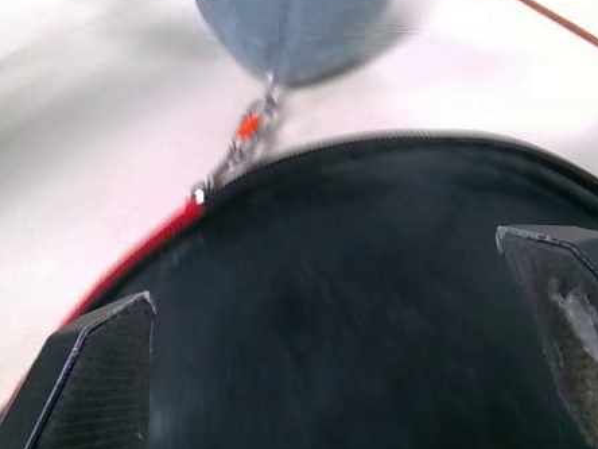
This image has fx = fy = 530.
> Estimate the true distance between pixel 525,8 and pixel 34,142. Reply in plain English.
The segment joining pixel 525,8 and pixel 34,142 has a length of 21.5 cm.
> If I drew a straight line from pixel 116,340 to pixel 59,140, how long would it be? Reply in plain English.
A straight line from pixel 116,340 to pixel 59,140 would be 16.6 cm long.
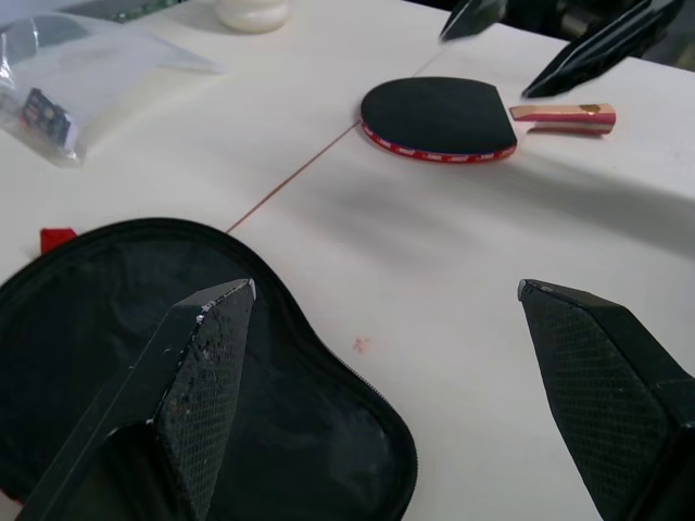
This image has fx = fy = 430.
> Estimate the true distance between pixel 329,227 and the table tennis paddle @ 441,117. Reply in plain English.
The segment joining pixel 329,227 and the table tennis paddle @ 441,117 has a length of 18.5 cm.
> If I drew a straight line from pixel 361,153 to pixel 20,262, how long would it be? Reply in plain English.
A straight line from pixel 361,153 to pixel 20,262 would be 27.0 cm long.
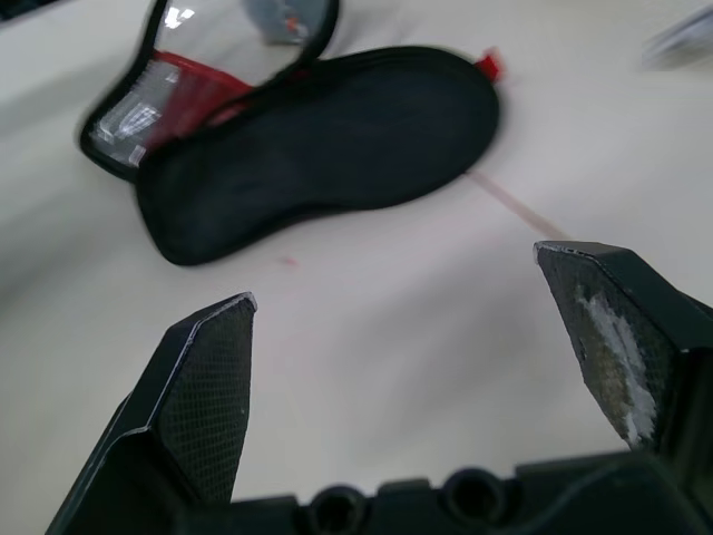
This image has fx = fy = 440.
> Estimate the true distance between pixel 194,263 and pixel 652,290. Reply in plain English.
The segment joining pixel 194,263 and pixel 652,290 has a length of 23.2 cm.
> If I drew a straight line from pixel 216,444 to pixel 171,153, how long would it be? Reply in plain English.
A straight line from pixel 216,444 to pixel 171,153 would be 28.6 cm long.
